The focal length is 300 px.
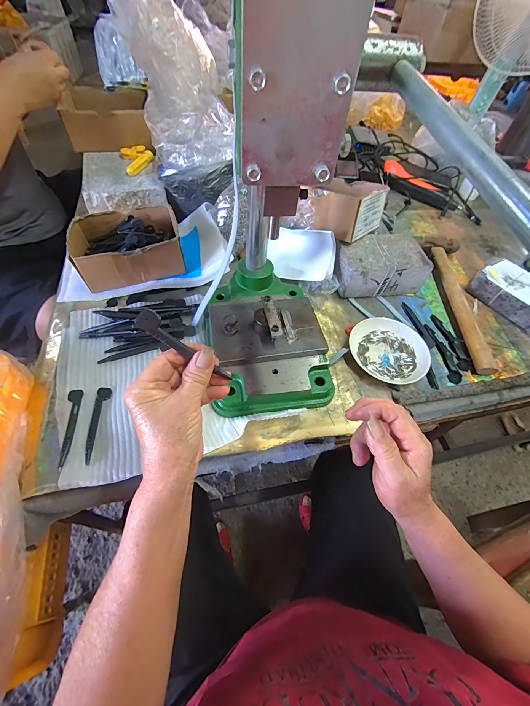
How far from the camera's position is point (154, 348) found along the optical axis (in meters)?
0.437

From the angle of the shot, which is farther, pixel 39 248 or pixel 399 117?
pixel 399 117

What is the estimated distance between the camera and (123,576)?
223 mm

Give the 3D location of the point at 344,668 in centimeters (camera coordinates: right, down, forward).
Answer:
(6.1, 24.3, 23.4)

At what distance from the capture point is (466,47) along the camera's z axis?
1.126 metres

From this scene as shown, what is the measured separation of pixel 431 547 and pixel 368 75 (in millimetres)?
400

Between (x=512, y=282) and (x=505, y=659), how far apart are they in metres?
0.518

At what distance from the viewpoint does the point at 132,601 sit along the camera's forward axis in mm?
218

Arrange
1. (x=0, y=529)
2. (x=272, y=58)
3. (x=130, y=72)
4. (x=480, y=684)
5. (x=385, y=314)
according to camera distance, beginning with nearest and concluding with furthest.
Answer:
(x=272, y=58)
(x=480, y=684)
(x=0, y=529)
(x=385, y=314)
(x=130, y=72)

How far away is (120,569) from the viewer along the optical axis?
22.5 centimetres

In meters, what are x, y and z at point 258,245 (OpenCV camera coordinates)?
(-0.010, -0.157, 0.444)

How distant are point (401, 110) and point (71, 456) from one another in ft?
3.940

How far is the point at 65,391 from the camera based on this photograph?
388 mm

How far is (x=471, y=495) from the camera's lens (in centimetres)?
85.2

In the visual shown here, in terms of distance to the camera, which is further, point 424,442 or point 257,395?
point 257,395

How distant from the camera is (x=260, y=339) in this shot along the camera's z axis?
40.5cm

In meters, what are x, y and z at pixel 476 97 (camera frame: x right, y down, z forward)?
(0.755, -0.912, 1.082)

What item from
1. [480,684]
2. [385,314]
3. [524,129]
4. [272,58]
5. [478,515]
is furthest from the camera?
[524,129]

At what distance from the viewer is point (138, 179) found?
553 millimetres

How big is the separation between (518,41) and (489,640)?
4.668 feet

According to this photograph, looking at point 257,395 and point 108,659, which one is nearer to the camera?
point 108,659

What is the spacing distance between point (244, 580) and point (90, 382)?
61.1 centimetres

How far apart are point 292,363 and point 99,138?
572 mm
